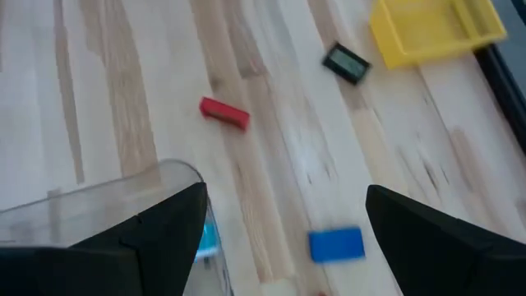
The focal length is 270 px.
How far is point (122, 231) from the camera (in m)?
0.065
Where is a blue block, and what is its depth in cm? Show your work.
Location: (336, 245)
Opposite edges: (309, 248), (362, 241)
Span in the image = sqrt((362 - 309)^2 + (248 - 241)^2) = 53 px
Actual span: about 6.4 cm
Distance = focal length * actual span / span in the image = 270 * 6.4 / 53 = 32.6 cm
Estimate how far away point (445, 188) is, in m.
0.355
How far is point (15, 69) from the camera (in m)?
0.356
